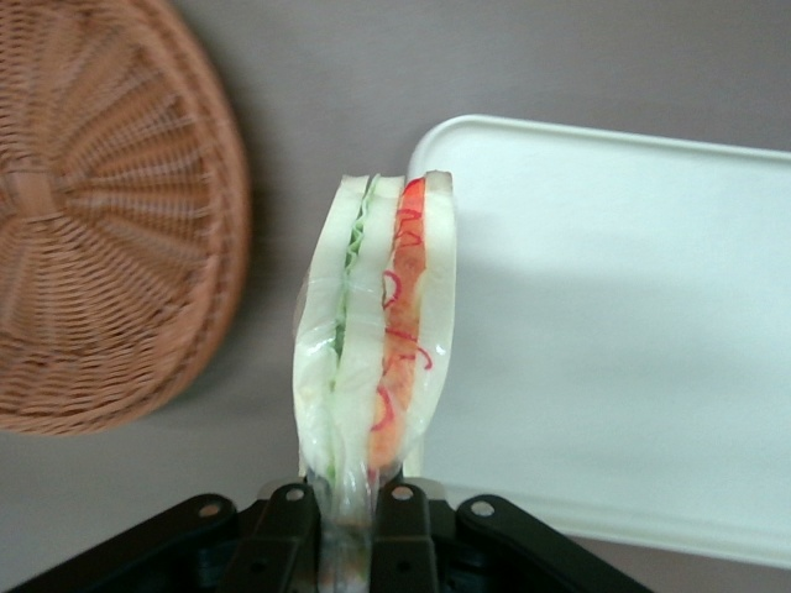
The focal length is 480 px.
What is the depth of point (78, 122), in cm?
28.5
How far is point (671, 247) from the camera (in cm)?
28.9
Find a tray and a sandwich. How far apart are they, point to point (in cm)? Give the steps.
Tray: at (618, 335), depth: about 30.6 cm
Sandwich: at (377, 340), depth: about 13.7 cm
Gap across the image: about 14.7 cm
Depth gap = 30.6 - 13.7 = 16.9 cm
Straight-line distance = sqrt(gap across the image^2 + depth gap^2) = sqrt(14.7^2 + 16.9^2) = 22.4 cm
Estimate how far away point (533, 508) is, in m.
0.343
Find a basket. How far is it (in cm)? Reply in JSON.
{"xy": [105, 210], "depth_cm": 29.8}
